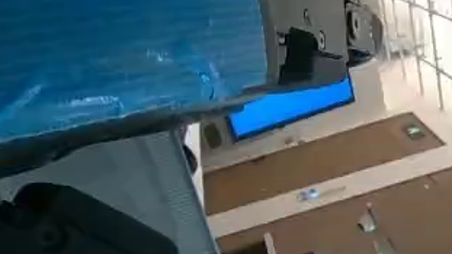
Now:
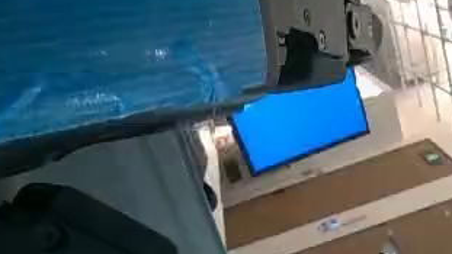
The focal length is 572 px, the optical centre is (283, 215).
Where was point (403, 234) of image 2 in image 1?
[381, 207]
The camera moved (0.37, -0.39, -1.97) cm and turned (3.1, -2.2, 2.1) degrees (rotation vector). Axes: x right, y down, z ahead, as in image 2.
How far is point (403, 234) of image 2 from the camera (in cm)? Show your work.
Match in image 1: (381, 207)
Lens distortion: small
With the camera's turn undone = (381, 207) rotated by (-3.1, 2.2, -2.1) degrees = (404, 234)
Disparity in x = 404 − 403 = 1 px, too small to triangulate
Depth ≈ 396.3 cm
